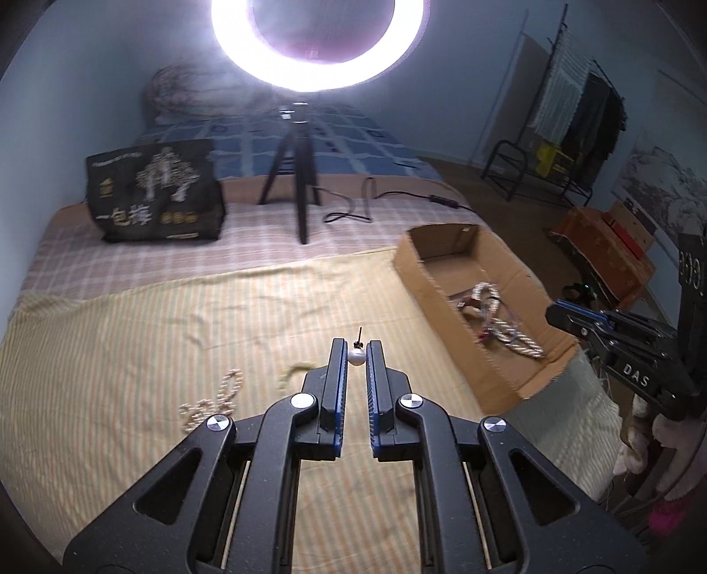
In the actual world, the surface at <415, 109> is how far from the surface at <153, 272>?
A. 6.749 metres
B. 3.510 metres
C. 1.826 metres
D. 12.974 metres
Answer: C
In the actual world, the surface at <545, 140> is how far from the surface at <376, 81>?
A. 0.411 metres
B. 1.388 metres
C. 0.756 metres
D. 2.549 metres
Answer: B
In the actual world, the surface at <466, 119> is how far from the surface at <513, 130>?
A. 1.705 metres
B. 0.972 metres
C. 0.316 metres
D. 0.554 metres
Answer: D
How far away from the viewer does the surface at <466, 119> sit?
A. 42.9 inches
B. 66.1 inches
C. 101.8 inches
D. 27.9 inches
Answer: B
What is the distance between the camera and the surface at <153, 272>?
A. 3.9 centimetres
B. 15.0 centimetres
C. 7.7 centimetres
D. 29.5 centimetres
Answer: D
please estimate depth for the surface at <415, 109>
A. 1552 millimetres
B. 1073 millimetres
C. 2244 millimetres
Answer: A
